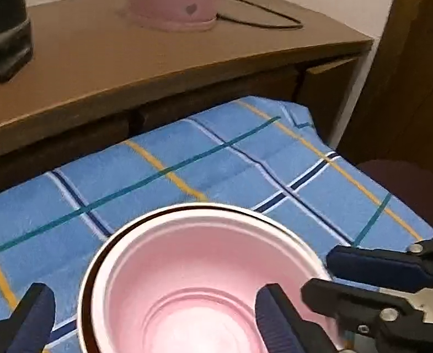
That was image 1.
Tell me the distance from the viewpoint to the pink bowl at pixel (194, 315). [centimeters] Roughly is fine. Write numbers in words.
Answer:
Nineteen centimetres
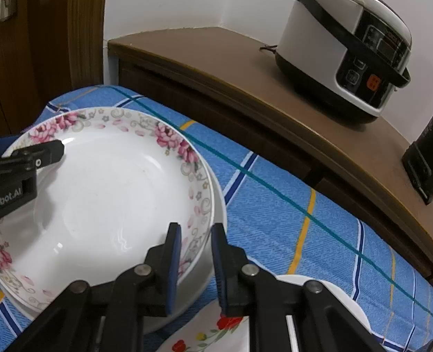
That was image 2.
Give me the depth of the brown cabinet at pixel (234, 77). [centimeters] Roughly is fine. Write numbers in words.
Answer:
Twenty-six centimetres
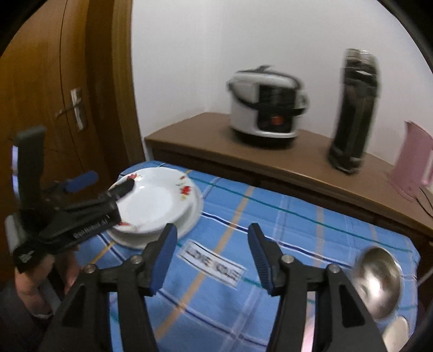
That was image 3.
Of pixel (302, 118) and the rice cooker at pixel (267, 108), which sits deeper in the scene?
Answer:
Pixel (302, 118)
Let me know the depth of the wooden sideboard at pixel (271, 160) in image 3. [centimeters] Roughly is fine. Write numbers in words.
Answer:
Thirty-eight centimetres
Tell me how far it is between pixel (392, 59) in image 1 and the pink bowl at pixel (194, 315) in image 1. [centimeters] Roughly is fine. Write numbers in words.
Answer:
Eighty-three centimetres
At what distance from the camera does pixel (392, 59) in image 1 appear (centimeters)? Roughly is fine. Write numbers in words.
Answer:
Seventy-six centimetres
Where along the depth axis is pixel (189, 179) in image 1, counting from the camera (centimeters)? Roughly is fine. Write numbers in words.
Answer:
Thirty centimetres
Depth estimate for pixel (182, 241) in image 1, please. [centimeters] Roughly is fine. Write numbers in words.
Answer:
Eighteen centimetres
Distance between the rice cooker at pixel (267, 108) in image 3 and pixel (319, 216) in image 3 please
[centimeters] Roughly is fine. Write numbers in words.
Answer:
Twenty-seven centimetres
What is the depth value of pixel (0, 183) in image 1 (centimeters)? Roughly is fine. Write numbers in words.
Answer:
Twenty-six centimetres
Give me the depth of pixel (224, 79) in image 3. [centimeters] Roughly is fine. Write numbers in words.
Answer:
Sixty-five centimetres
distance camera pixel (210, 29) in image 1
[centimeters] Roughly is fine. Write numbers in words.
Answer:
Fifty centimetres
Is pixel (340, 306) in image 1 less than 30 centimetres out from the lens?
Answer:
Yes
